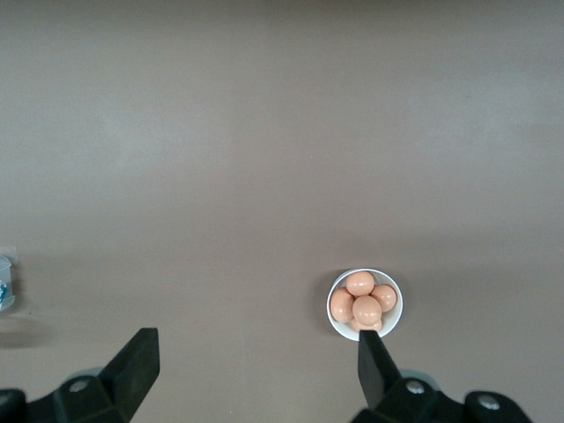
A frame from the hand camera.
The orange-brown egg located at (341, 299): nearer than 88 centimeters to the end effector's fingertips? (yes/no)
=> Yes.
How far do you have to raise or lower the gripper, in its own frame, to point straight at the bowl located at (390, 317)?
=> The gripper's vertical error to the bowl located at (390, 317), expressed in its own frame, is 14.8 centimeters down.
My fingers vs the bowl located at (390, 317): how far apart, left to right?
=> 18.3 centimeters to the right, approximately.
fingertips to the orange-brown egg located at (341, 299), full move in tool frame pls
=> The gripper should go 10.3 centimeters to the right, 11.5 centimeters down and 35.2 centimeters forward.
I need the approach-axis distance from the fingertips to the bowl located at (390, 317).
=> Approximately 35.7 centimeters.
